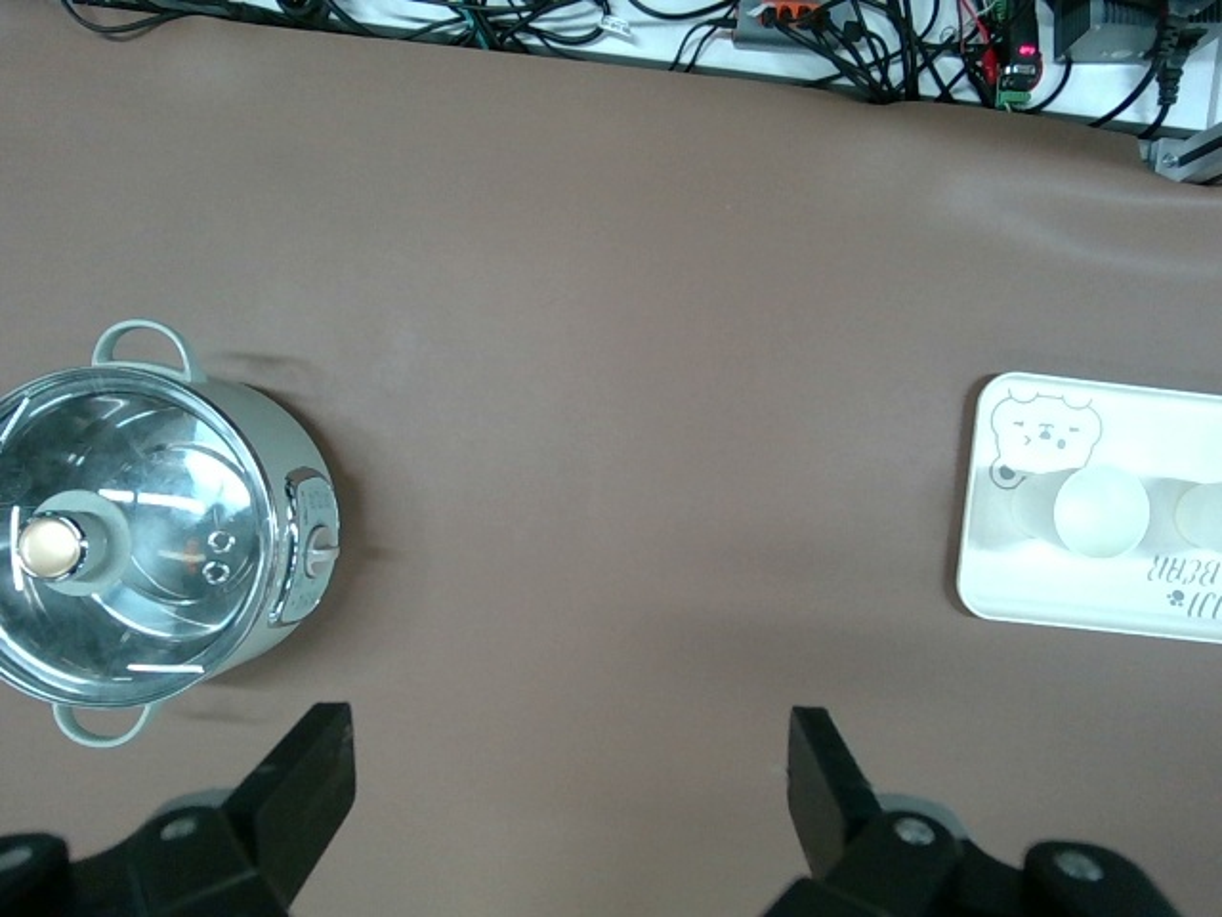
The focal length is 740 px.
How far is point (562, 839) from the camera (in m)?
0.659
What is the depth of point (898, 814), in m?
0.111
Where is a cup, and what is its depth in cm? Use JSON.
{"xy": [1102, 511], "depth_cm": 60.5}
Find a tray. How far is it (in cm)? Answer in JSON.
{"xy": [1012, 574], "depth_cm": 66.0}
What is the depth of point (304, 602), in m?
0.577
